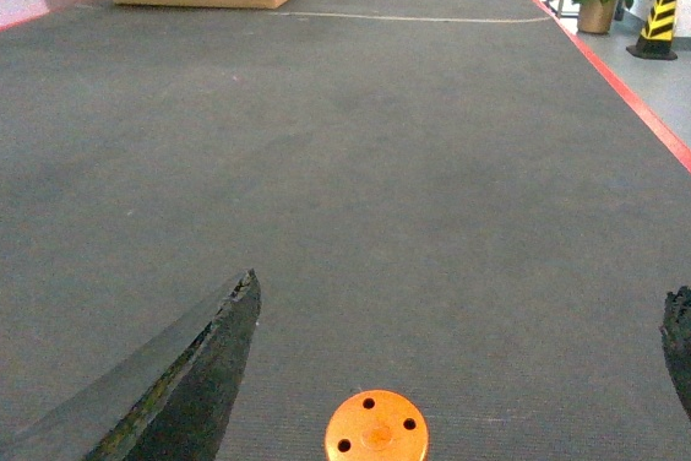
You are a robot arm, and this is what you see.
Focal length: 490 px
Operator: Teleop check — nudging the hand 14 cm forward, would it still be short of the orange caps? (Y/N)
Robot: N
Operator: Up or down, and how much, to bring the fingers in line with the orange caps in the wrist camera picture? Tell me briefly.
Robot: Roughly 14 cm down.
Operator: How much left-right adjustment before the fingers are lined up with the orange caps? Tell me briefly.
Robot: 2 cm left, more or less.
